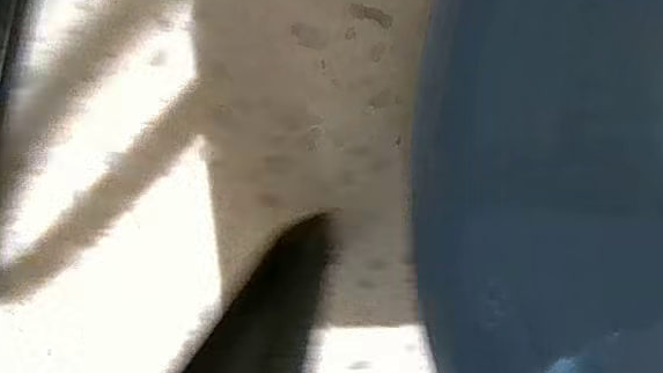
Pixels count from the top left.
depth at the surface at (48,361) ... 132 millimeters.
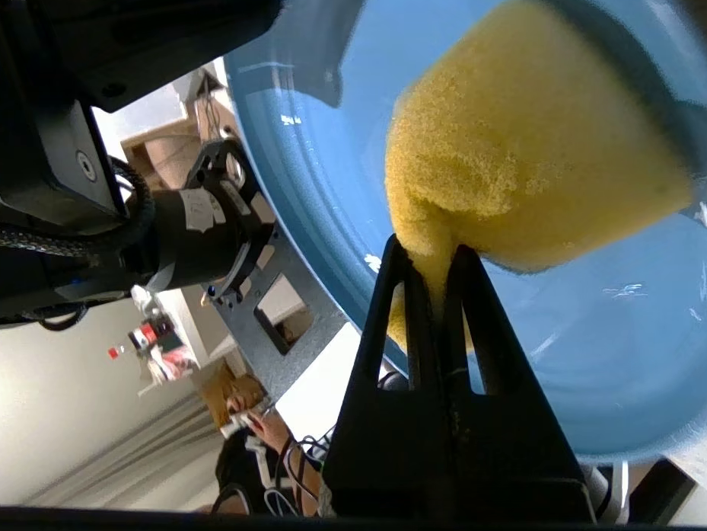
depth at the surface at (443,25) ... 143 millimeters.
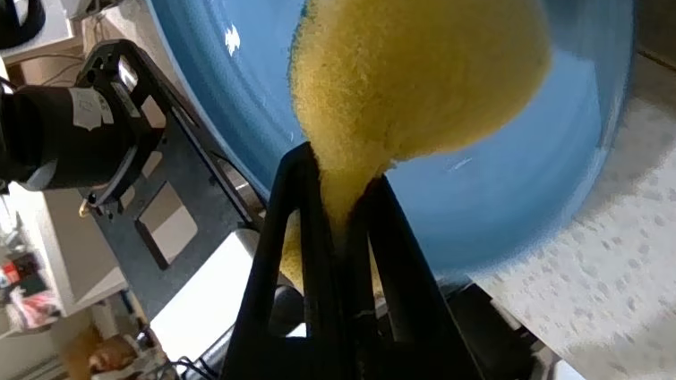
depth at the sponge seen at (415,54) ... 103 millimeters.
